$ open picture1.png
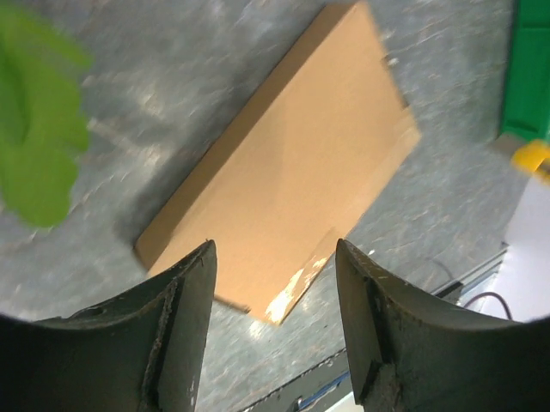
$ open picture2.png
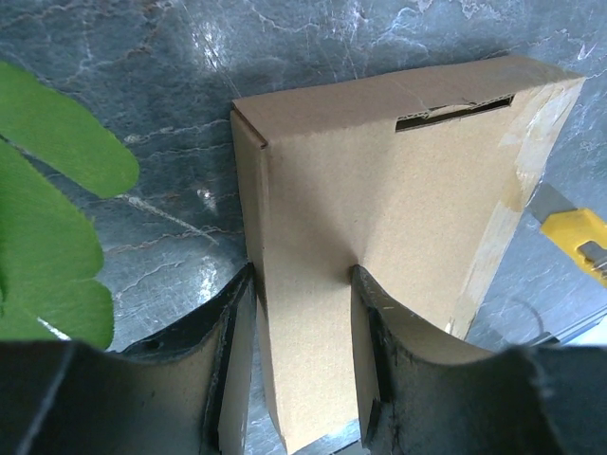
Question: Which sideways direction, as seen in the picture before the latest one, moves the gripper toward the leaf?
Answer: left

